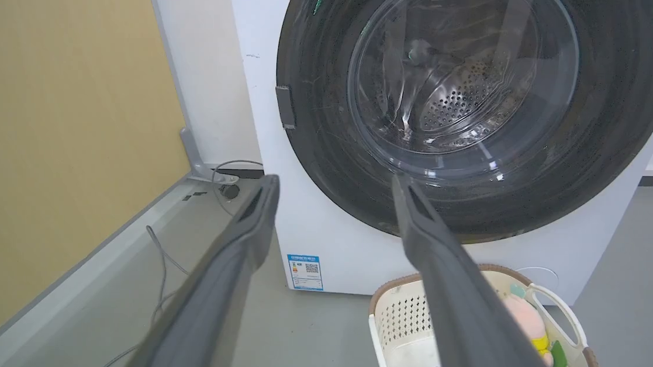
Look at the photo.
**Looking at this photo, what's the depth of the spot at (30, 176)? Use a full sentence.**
From the viewpoint of this photo, the spot at (30, 176) is 0.631 m away.

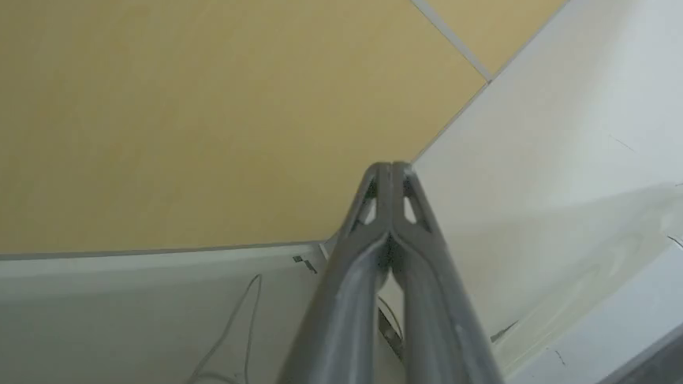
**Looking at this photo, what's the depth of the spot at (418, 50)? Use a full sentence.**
From the viewpoint of this photo, the spot at (418, 50) is 0.753 m away.

